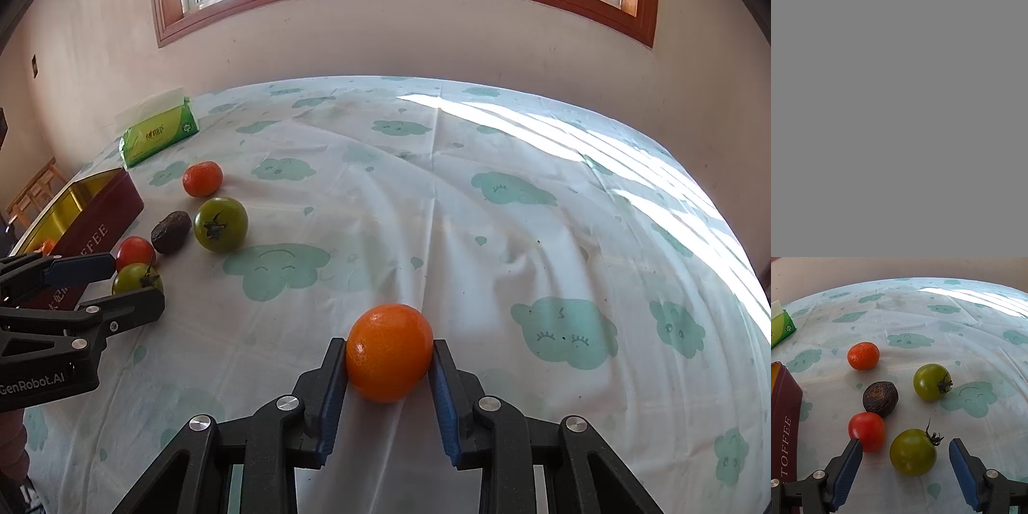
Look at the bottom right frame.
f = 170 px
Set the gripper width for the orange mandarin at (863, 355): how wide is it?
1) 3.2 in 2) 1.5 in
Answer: 2
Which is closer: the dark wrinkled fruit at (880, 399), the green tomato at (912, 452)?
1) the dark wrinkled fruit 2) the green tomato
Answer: 2
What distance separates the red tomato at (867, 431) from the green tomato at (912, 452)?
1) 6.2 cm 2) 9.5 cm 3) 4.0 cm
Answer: 3
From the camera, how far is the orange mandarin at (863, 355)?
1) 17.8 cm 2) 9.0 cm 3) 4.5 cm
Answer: 1
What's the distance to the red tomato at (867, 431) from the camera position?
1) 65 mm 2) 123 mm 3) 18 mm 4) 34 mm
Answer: 2
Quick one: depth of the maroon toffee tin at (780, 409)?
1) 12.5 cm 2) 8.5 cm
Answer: 1
